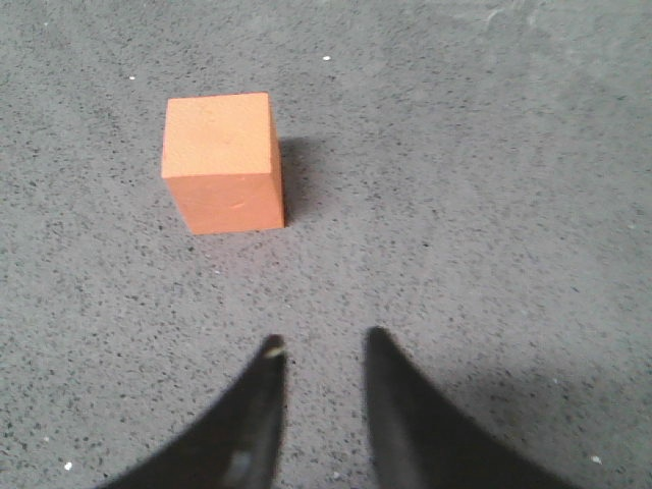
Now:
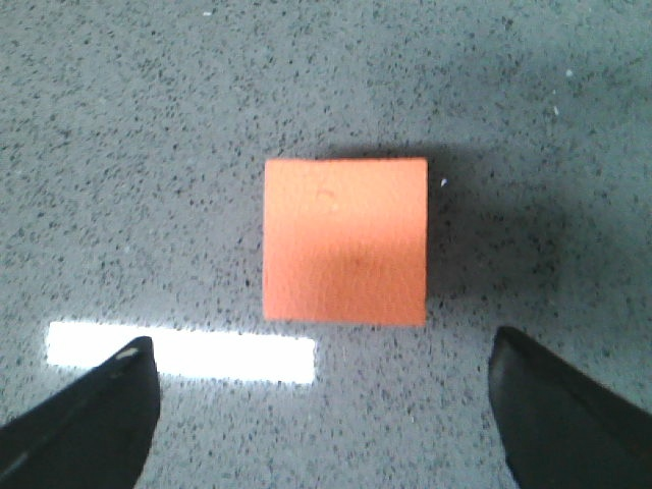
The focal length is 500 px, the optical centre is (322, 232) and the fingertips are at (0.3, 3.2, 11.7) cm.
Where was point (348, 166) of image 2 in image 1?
[220, 98]
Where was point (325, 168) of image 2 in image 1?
[205, 100]
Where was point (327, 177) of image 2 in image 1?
[207, 104]
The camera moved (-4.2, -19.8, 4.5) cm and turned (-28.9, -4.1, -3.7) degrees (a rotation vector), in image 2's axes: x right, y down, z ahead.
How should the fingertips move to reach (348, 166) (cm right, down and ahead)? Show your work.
Same point in image 1: (220, 98)
Lens distortion: small
Without the rotation = (220, 98) rotated by (28.9, 4.1, 3.7) degrees = (251, -253)
Disparity in y = -253 − 166 = -419 px
Pixels from centre = -253 − 232 = -485 px
Depth = (focal length × move down − pixels from centre × move ahead) ÷ disparity = (500 × (-19.8) − (-485) × 4.5) ÷ (-419) = (-9900 − (-2182.5)) ÷ (-419) = -7717.5 ÷ (-419) = 18.4 cm
Right of the camera = (x − centre x) × depth ÷ focal length = (348 − 322) × 18.4 ÷ 500 = 1.0 cm
Down from the camera = (y − centre y) × depth ÷ focal length = (166 − 232) × 18.4 ÷ 500 = -2.4 cm
From the fingertips = (right, down, depth) − fingertips = (1.0, -2.4, 18.4) − (0.3, 3.2, 11.7) = (0.7, -5.6, 6.7) cm
Would the fingertips close on that exact spot? no
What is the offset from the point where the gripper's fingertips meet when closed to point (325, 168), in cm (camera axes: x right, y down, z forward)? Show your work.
Same point in image 1: (205, 100)
Lens distortion: small
Without the rotation = (205, 100) rotated by (28.9, 4.1, 3.7) degrees = (232, -250)
Disparity in y = -250 − 168 = -418 px
Pixels from centre = -250 − 232 = -482 px
Depth = (focal length × move down − pixels from centre × move ahead) ÷ disparity = (500 × (-19.8) − (-482) × 4.5) ÷ (-418) = (-9900 − (-2169)) ÷ (-418) = -7731 ÷ (-418) = 18.5 cm
Right of the camera = (x − centre x) × depth ÷ focal length = (325 − 322) × 18.5 ÷ 500 = 0.1 cm
Down from the camera = (y − centre y) × depth ÷ focal length = (168 − 232) × 18.5 ÷ 500 = -2.4 cm
From the fingertips = (right, down, depth) − fingertips = (0.1, -2.4, 18.5) − (0.3, 3.2, 11.7) = (-0.2, -5.6, 6.8) cm
Would the fingertips close on that exact spot? no
